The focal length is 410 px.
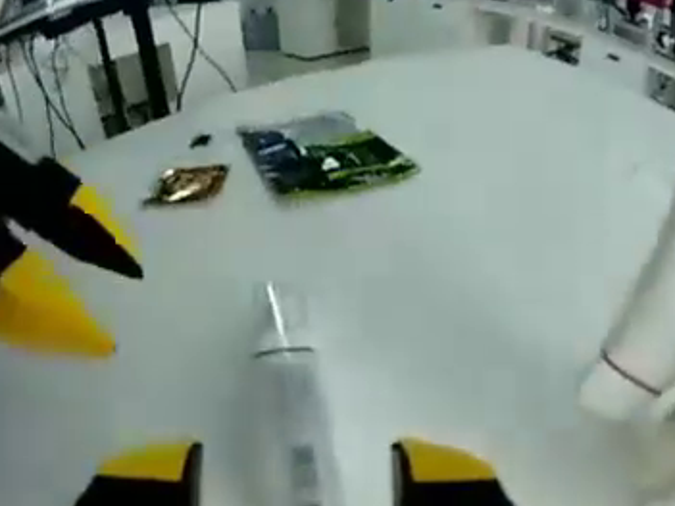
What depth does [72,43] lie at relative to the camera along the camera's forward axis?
1256mm

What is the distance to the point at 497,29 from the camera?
2.39 metres

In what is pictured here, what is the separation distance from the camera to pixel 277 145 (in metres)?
0.36

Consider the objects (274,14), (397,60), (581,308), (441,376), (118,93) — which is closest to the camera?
(441,376)

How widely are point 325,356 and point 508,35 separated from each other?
3.13m

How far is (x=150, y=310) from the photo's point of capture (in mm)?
207

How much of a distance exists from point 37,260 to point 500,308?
0.22m

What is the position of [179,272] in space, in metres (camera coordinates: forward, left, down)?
(0.231, 0.095, 0.011)

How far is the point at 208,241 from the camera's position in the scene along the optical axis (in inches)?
10.04

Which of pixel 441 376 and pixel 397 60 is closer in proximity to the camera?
pixel 441 376

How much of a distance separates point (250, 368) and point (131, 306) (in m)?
0.09

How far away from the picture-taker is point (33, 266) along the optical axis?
10.3cm

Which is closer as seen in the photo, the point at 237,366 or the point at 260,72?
the point at 237,366

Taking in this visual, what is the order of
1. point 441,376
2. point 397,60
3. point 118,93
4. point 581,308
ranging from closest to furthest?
point 441,376
point 581,308
point 397,60
point 118,93

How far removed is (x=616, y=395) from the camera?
142 mm

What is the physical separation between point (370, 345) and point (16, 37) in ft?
1.51

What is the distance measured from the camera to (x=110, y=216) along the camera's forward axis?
6.10 inches

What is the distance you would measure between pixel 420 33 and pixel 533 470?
2.90 metres

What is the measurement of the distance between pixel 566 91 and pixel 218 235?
64.2cm

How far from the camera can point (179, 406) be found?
0.16 m

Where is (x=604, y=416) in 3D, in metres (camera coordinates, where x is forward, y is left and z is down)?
(0.151, -0.131, 0.076)

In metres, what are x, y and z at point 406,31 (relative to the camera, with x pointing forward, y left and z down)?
(2.566, -0.535, -1.583)
